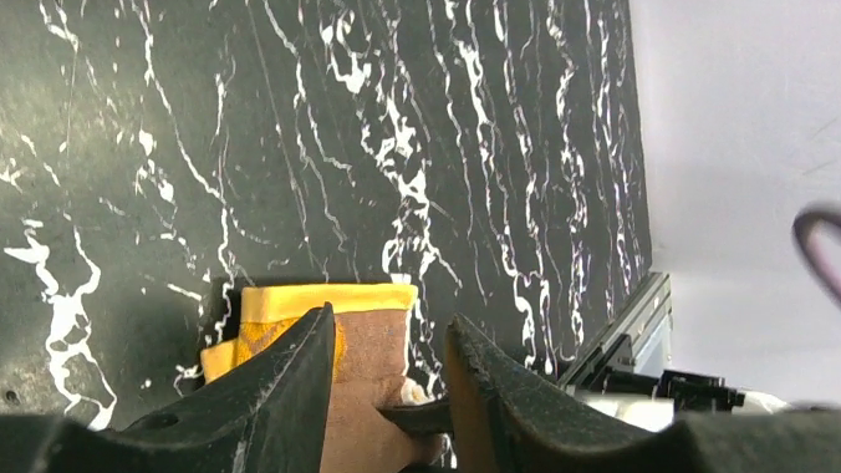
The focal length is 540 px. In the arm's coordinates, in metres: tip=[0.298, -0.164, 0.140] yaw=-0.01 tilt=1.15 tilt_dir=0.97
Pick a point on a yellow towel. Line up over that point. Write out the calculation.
Yellow towel: pixel (371, 306)
Where the gripper would land: (162, 292)
Gap right in the image: about 0.109 m
Gap up in the image: about -0.014 m
Image right, in the arm's axes = (cos(yaw), sin(yaw)) = (cos(-0.01), sin(-0.01)) = (1.000, -0.010)
Image up, in the arm's axes = (-sin(yaw), cos(yaw)) = (0.010, 1.000)
Move = gap right * image right + gap up * image up = 0.109 * (1.000, -0.010) + (-0.014) * (0.010, 1.000) = (0.109, -0.015) m
Target = tip + move = (0.298, -0.164) + (0.109, -0.015) = (0.407, -0.179) m
Length of the move = sqrt(0.109^2 + (-0.015)^2) = 0.110 m
Lined up already (within 0.02 m)? 0.110 >= 0.02, so no
